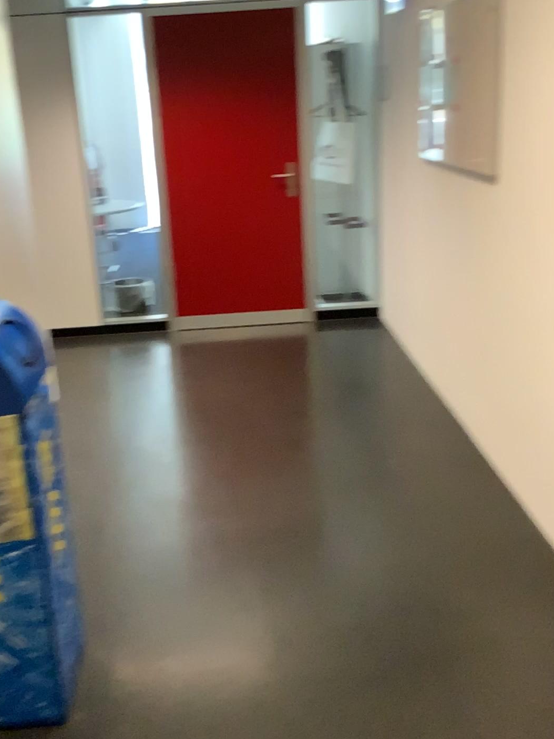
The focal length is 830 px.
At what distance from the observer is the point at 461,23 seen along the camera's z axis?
3162 mm

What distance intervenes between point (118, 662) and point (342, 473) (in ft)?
4.68

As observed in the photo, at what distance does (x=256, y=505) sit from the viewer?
335cm

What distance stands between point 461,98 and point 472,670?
6.75 feet

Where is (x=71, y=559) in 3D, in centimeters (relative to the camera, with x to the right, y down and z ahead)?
(-66, 61, 267)

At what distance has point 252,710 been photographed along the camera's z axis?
2.25 meters

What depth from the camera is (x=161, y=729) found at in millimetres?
2187

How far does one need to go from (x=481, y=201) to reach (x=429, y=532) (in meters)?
1.36

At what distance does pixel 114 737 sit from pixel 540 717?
3.57ft

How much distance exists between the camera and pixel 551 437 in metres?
2.86

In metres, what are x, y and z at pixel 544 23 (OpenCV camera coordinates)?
(0.89, -1.16, 2.78)

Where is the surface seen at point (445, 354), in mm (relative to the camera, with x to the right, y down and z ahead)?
(788, -69, 3947)

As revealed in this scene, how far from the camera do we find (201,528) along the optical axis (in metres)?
3.18

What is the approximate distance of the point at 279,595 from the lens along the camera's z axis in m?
2.74

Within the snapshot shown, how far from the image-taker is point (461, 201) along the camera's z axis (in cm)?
363

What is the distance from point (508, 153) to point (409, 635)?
1.72 metres

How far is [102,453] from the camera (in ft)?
12.7

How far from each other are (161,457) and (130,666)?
1.47 metres
